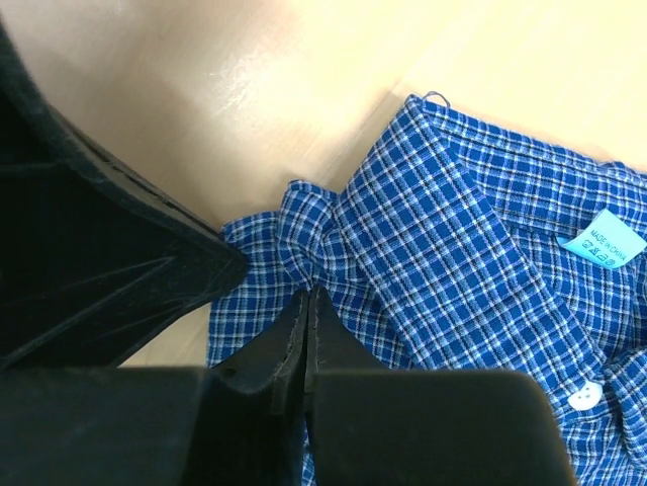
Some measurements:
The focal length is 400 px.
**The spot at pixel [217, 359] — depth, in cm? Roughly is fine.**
14

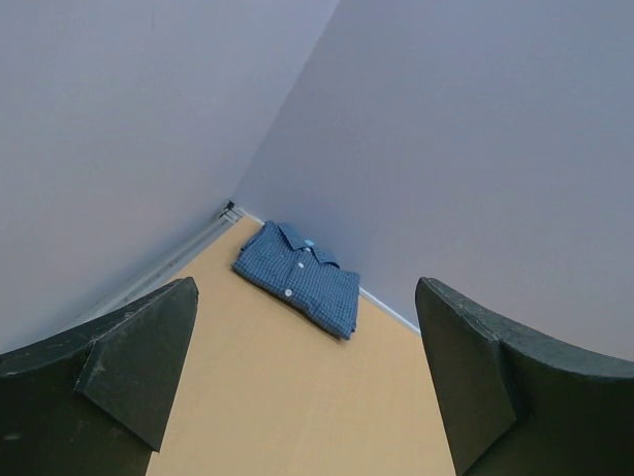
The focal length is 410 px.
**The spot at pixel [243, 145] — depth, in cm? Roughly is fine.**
76

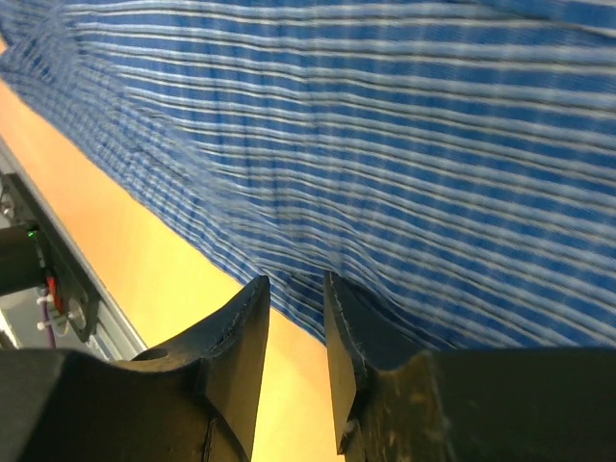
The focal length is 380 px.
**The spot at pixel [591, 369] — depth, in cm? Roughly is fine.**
3

